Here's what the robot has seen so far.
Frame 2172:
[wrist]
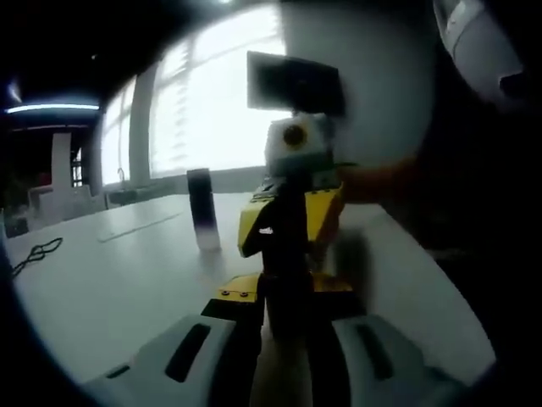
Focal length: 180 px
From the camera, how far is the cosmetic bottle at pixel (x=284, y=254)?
10.0 centimeters.
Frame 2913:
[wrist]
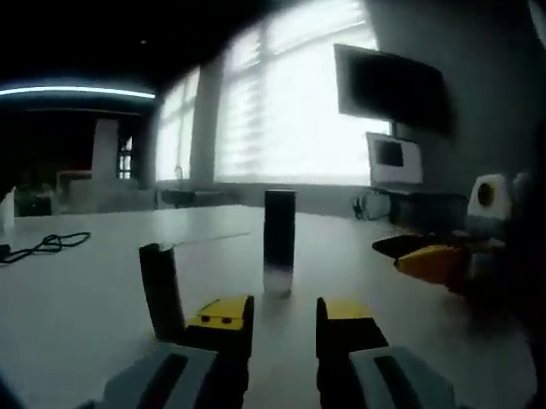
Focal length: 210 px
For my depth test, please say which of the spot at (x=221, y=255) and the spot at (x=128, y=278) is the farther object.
The spot at (x=221, y=255).
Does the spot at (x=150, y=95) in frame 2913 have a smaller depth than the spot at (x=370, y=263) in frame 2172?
No.
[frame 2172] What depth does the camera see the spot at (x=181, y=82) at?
148.8 centimeters.
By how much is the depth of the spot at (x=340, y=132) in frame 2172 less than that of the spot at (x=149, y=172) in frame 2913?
271.7 centimeters.
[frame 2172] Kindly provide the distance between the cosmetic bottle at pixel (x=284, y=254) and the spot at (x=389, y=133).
128.5 centimeters.
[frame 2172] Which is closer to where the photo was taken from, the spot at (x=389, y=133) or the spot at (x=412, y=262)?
The spot at (x=412, y=262).
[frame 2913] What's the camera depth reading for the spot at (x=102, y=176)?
346.0 centimeters.
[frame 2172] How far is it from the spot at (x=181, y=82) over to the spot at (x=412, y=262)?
225.0 centimeters.
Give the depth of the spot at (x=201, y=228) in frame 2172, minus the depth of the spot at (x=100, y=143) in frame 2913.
-307.1 centimeters.
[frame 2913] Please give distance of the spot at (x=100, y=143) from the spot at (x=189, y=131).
268.3 centimeters.
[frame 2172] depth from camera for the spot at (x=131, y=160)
197.5 centimeters.
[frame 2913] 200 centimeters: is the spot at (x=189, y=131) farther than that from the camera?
Yes.
